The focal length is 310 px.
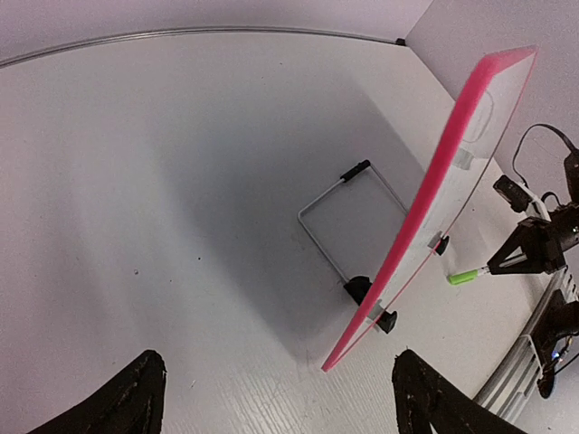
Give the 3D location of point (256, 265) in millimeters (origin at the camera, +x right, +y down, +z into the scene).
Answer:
(-26, 56, 315)

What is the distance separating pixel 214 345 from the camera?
0.868 ft

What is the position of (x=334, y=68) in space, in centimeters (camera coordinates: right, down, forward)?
(9.9, -26.9, 53.2)

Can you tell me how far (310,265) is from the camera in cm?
33.5

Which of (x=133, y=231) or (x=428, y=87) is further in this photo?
(x=428, y=87)

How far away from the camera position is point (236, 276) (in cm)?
30.3

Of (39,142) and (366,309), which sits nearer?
(366,309)

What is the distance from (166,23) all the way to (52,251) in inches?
17.00

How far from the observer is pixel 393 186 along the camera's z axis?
0.436 meters

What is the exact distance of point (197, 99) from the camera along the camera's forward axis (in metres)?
0.391

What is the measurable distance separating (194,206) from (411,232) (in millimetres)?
255

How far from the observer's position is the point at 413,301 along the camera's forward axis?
358 millimetres

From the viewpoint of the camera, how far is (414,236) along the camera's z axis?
4.52 inches

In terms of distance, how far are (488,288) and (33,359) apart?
61.2 centimetres

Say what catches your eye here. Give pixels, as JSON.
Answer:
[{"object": "wire stand", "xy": [335, 207]}]

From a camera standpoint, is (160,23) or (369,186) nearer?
(369,186)

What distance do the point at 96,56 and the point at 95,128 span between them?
0.153m

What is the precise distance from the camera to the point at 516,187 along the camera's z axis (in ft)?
1.075
